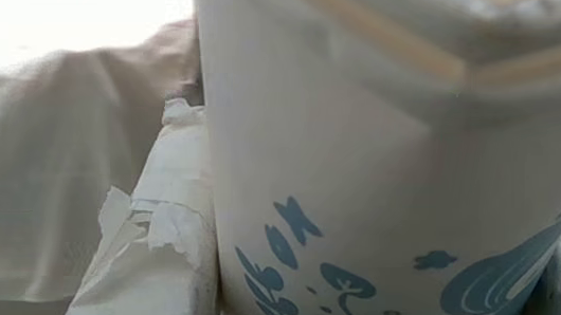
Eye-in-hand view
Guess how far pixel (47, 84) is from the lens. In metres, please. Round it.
0.73

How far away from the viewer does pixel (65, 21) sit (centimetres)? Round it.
77

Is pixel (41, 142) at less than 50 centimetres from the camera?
No

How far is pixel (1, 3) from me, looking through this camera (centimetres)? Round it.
81

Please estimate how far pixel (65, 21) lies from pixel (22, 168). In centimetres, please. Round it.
17

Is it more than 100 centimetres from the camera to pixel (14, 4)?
No

